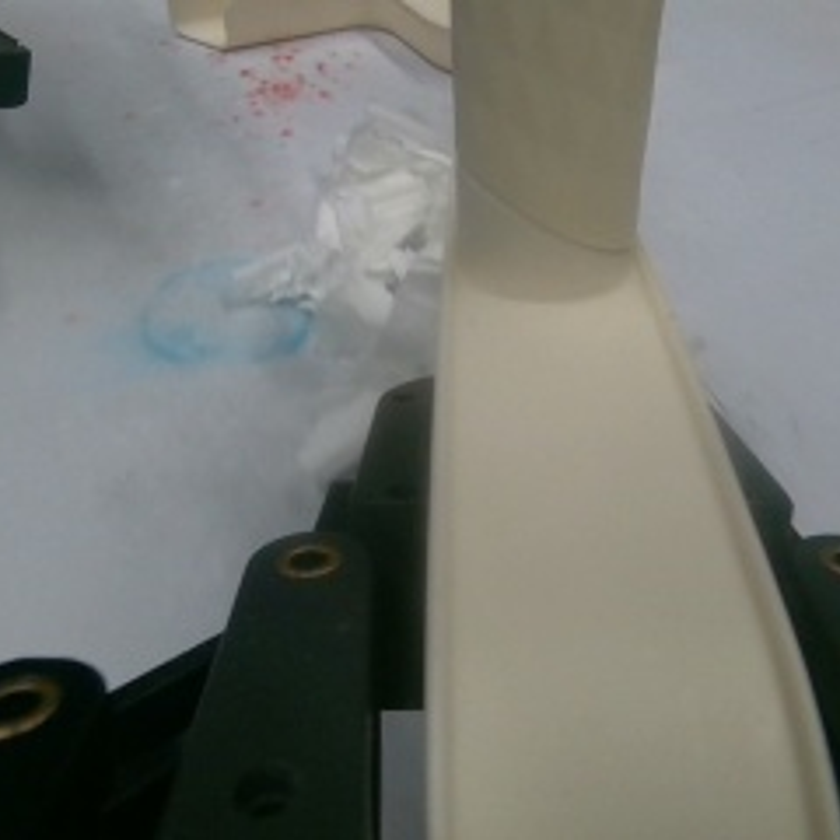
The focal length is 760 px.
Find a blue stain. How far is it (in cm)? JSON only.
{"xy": [211, 323], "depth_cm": 20.8}
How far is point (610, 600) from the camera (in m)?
0.070
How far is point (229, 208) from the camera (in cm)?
24.4
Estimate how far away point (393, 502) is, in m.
0.083
